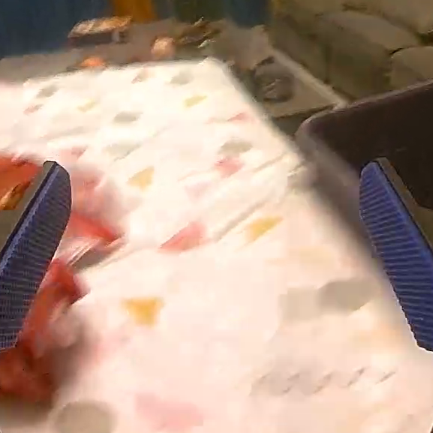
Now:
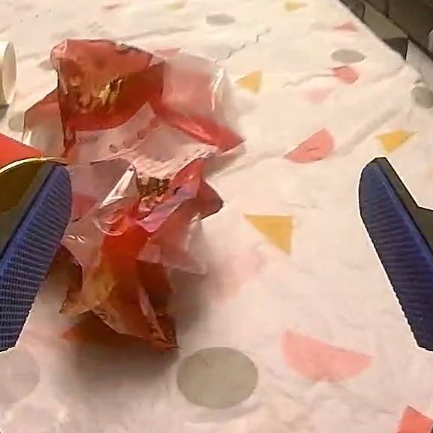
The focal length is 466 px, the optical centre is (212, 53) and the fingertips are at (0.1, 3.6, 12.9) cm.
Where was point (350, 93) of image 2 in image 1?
[230, 184]
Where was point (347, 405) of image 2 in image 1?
out of view
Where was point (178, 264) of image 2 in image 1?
[45, 338]
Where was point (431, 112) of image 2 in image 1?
[303, 197]
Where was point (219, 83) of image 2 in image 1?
[102, 187]
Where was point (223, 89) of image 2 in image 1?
[105, 192]
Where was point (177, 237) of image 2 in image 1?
[45, 318]
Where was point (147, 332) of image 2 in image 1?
[25, 388]
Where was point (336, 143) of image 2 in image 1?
[207, 233]
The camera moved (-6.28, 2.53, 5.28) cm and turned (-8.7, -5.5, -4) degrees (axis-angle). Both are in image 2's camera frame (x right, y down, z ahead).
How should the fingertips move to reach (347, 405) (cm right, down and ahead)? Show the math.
Match in image 1: out of view, so can't triangulate
Depth ~ 14.0 cm
Right of the camera ~ 5.4 cm
Down from the camera ~ 14.0 cm
Offset = (right, down, depth) - fingertips = (5.4, 14.0, 14.0) - (0.1, 3.6, 12.9) = (5.3, 10.4, 1.1) cm
Between the fingers? no
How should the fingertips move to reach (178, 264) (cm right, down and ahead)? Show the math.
Match in image 1: (45, 338)
Lens distortion: too large to triangulate
Depth ~ 17.6 cm
Right of the camera ~ -1.4 cm
Down from the camera ~ 8.6 cm
Offset = (right, down, depth) - fingertips = (-1.4, 8.6, 17.6) - (0.1, 3.6, 12.9) = (-1.5, 5.0, 4.7) cm
Between the fingers? no
